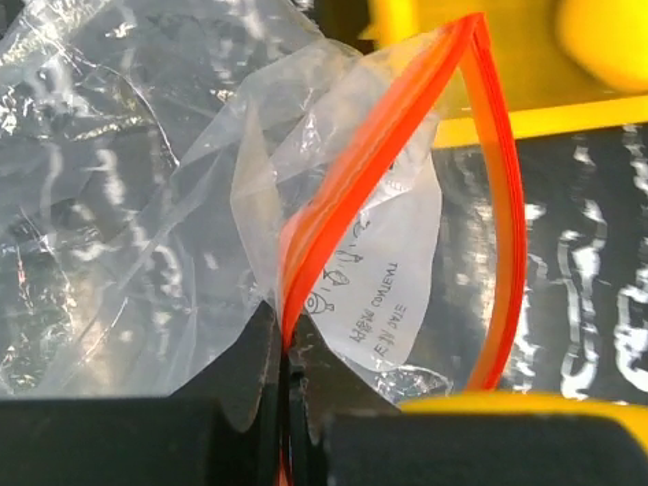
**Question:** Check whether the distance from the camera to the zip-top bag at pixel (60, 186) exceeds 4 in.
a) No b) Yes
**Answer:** b

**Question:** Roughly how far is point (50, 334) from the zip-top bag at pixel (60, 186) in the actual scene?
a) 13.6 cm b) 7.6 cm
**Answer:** b

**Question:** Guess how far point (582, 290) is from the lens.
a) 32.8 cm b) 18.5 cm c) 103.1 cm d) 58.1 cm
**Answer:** a

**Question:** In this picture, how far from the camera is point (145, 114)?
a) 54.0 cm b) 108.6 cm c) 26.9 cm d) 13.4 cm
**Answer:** c

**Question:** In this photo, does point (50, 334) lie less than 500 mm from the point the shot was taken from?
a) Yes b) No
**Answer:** a

